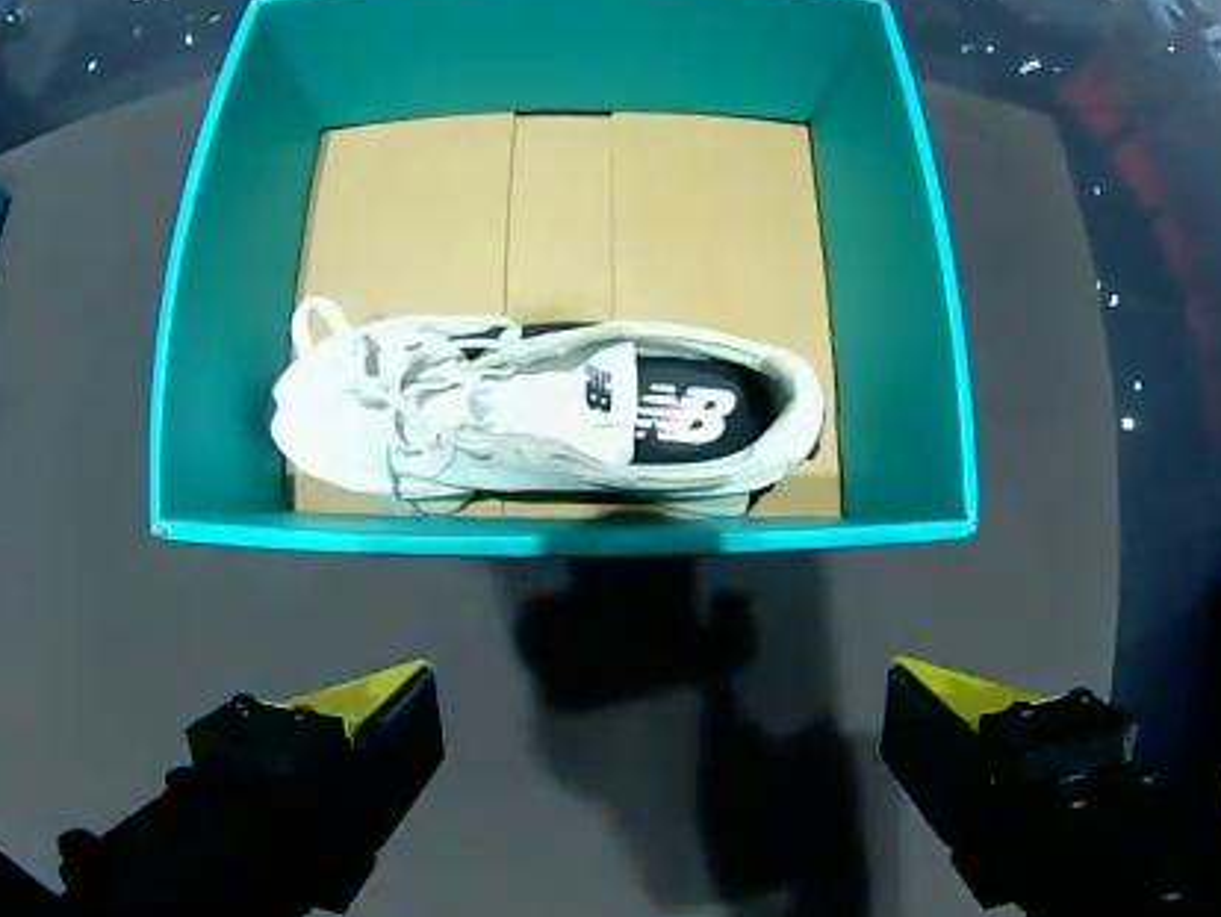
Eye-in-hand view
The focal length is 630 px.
1. Judging by the image, how wide do you think the shoe seen at (423, 411) is in m?
Approximately 0.08 m
